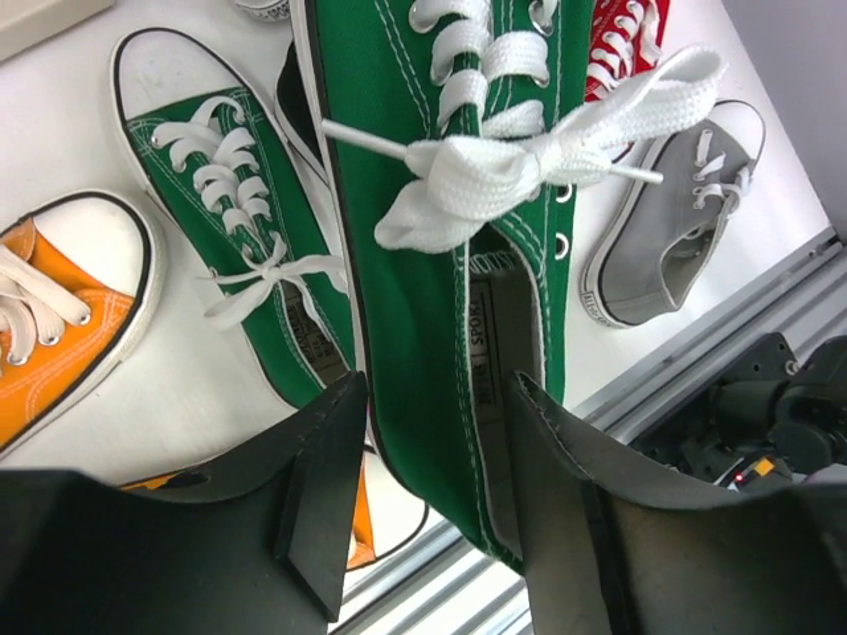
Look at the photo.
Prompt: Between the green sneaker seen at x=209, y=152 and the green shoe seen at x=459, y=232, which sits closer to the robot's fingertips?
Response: the green shoe

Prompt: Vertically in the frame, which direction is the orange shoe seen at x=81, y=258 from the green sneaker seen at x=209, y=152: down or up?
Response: down

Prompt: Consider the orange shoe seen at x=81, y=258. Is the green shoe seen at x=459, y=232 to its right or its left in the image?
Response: right

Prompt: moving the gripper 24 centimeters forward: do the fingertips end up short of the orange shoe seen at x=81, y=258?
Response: no

